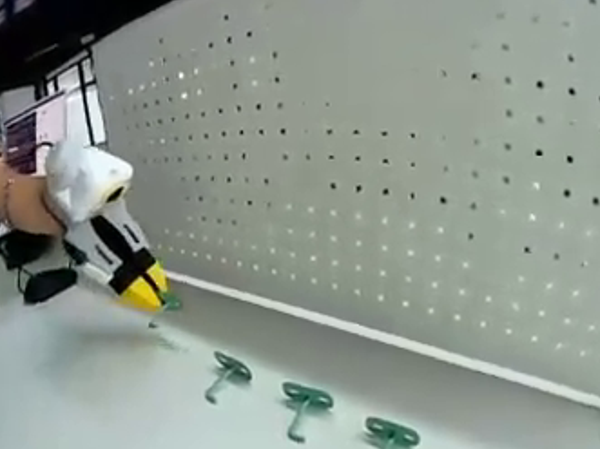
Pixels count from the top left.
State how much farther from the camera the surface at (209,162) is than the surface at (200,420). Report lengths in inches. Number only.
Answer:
6.2
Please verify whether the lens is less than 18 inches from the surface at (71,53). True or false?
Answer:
False.
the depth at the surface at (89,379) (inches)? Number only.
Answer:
12.7
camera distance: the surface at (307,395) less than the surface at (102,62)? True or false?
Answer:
True.
